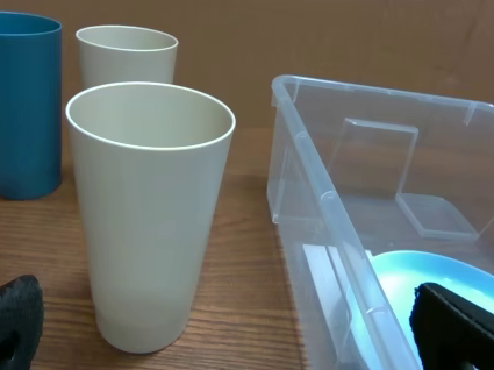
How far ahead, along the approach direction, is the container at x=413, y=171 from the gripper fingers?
Around 13.7 in forward.

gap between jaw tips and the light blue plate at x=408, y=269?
11.2 in away.

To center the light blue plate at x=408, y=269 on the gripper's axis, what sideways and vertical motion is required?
You'd move 6.1 in to the right and 6.1 in down.

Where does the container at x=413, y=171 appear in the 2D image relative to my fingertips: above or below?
The container at x=413, y=171 appears above the fingertips in the 2D image.

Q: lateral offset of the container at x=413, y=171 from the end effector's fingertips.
Looks like 9.0 in to the right.

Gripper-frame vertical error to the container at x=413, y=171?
The up/down offset of the container at x=413, y=171 from the tool axis, in the gripper's own frame, is 5.8 in down.

